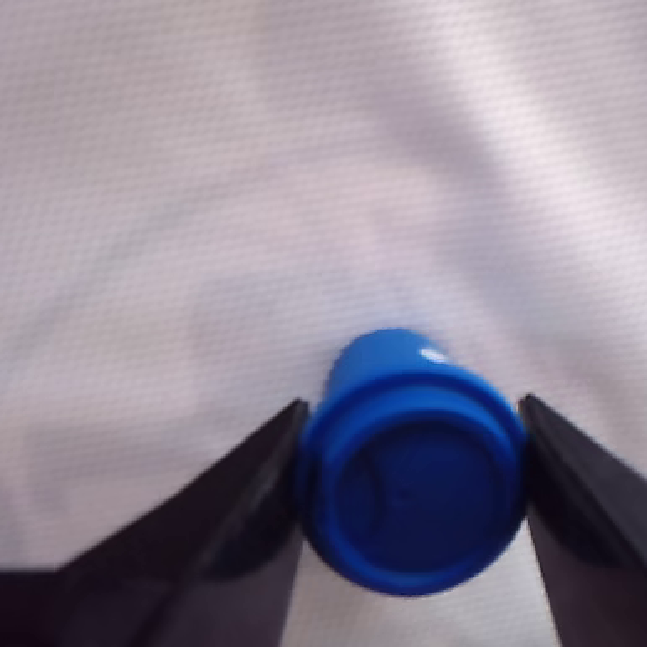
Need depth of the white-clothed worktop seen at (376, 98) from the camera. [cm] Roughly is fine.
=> 14 cm
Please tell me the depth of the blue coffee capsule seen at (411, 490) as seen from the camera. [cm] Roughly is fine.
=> 11 cm
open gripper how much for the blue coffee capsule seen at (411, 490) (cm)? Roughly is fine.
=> 3 cm
